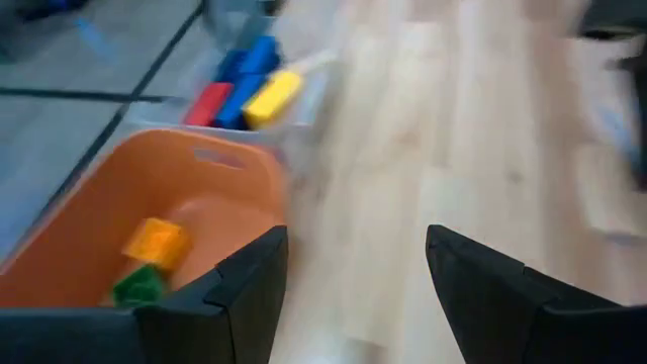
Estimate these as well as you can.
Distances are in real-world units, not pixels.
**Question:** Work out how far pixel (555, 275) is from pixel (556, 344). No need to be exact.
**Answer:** About 21 centimetres.

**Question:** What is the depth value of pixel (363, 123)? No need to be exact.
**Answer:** About 32 centimetres.

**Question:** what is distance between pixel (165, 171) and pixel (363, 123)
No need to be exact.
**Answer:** About 18 centimetres.

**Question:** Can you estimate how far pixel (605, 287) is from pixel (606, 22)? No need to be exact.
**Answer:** About 16 centimetres.

